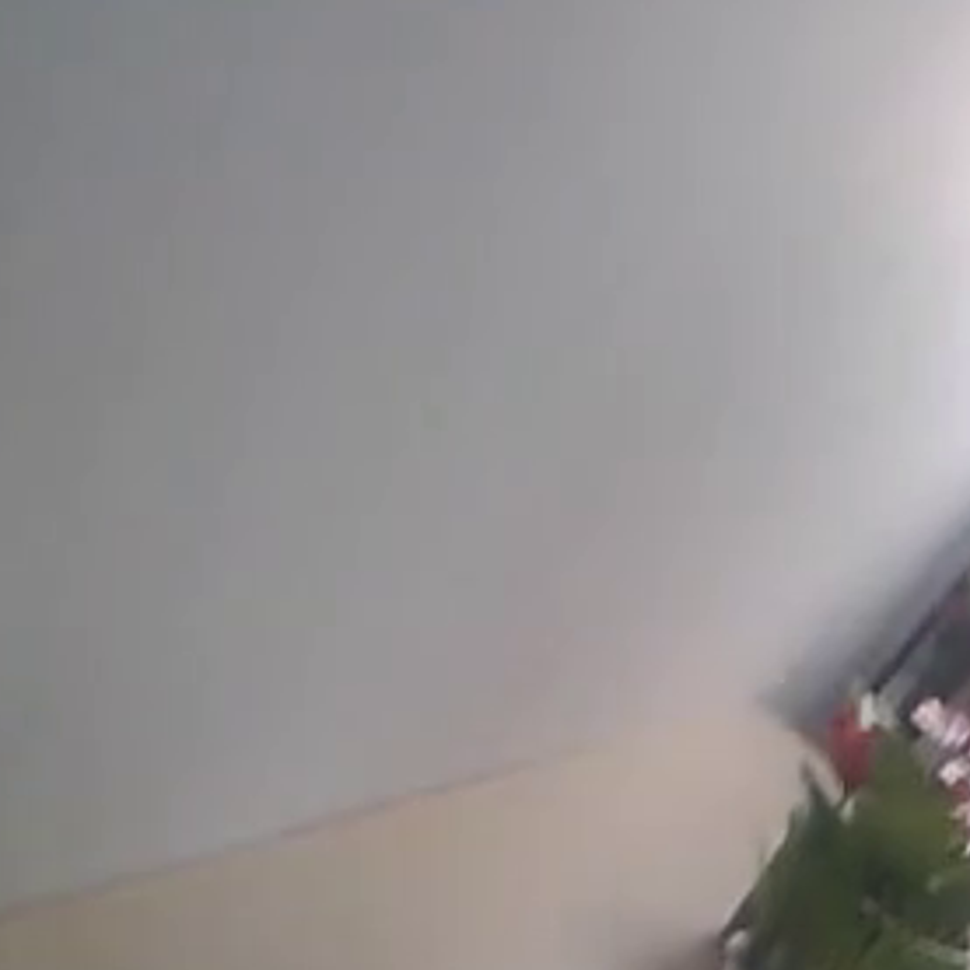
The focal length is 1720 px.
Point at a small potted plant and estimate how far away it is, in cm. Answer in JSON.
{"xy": [852, 933], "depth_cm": 117.8}
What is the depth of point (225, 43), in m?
0.586
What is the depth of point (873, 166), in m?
1.060
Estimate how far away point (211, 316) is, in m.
0.682
